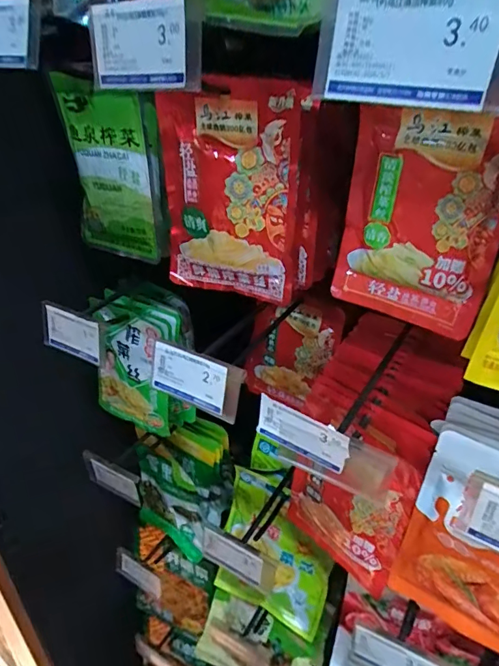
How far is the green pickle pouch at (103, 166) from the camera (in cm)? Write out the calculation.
Edge pixels: (91, 83), (128, 258)
Physical size ≈ 15.8 cm
Apparent size = √((128 - 91)² + (258 - 83)²) = 179 px
Focal length ≈ 450 px
Depth = focal length × physical size / apparent size = 450 × 15.8 / 179 = 39.7 cm
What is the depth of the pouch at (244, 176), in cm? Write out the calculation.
Edge pixels: (237, 77), (238, 294)
Physical size ≈ 16.8 cm
Apparent size = √((238 - 237)² + (294 - 77)²) = 217 px
Depth = focal length × physical size / apparent size = 450 × 16.8 / 217 = 34.8 cm
